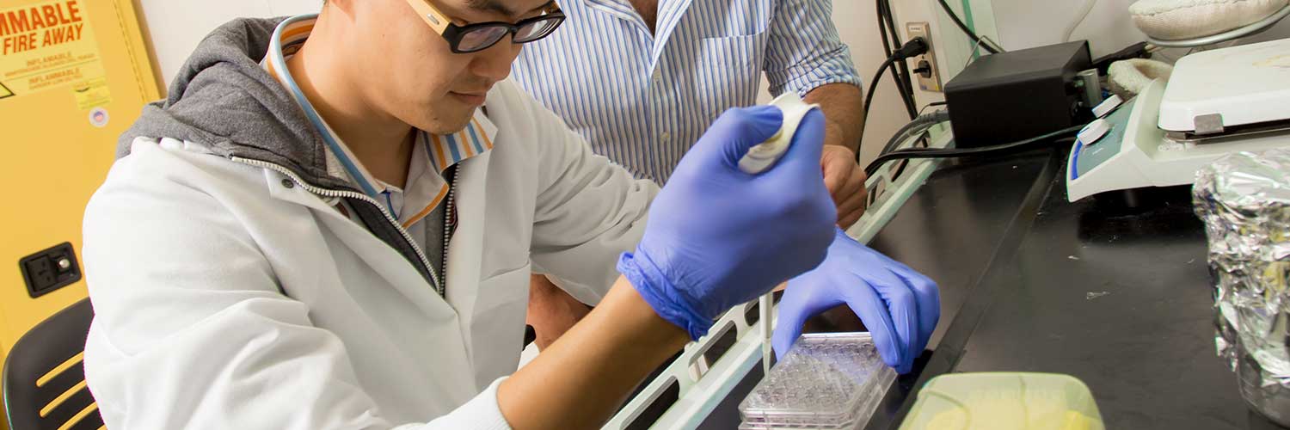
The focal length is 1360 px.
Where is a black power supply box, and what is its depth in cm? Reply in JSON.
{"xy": [1018, 95], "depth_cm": 150.8}
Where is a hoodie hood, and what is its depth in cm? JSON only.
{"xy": [253, 120], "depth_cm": 107.8}
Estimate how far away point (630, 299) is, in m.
0.934
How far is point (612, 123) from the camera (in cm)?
156.1
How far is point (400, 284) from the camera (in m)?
1.167
